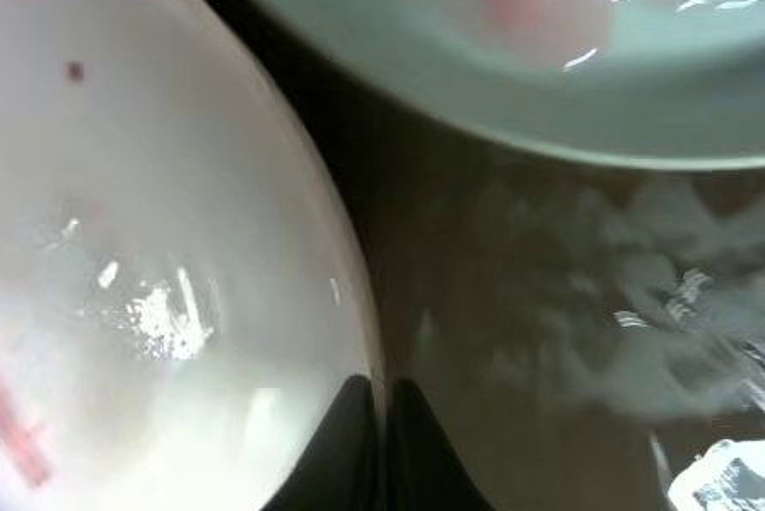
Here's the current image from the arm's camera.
<question>Find the gripper-frame vertical offset from the pointing axis to the back plate near (605, 35). I need it in inches. Tell me briefly.</question>
<answer>Move 2.2 in up.</answer>
<question>Teleop check — nudging the hand 3 in forward, would it still be short of the back plate near (605, 35)?</question>
<answer>No</answer>
<question>For alignment with the back plate near (605, 35), is a left correction of the hand required?</question>
<answer>No</answer>
